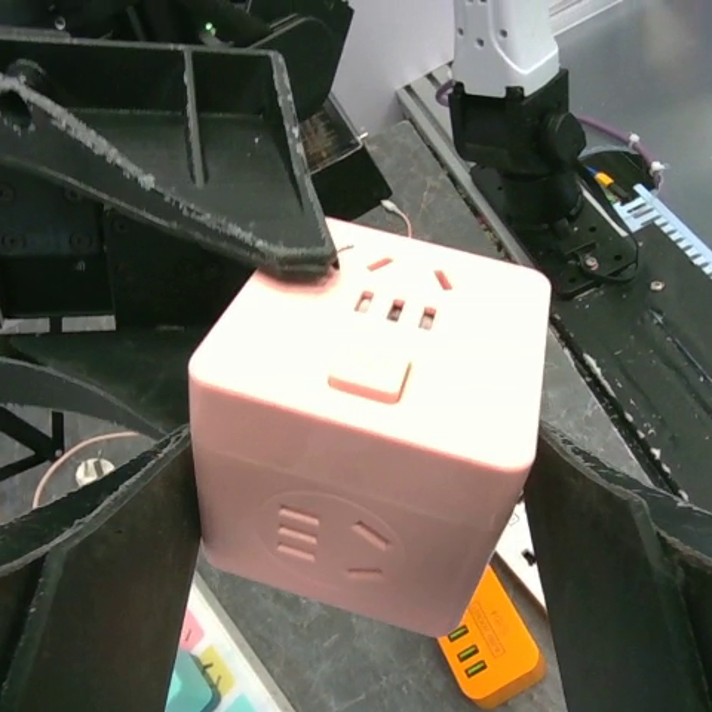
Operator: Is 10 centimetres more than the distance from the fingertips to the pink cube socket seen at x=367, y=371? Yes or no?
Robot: yes
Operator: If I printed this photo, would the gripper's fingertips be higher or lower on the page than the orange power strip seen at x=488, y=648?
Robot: higher
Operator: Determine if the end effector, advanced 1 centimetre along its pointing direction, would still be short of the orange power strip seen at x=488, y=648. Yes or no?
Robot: yes
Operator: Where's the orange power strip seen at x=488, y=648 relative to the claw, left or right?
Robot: right
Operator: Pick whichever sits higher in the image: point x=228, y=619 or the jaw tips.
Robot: the jaw tips
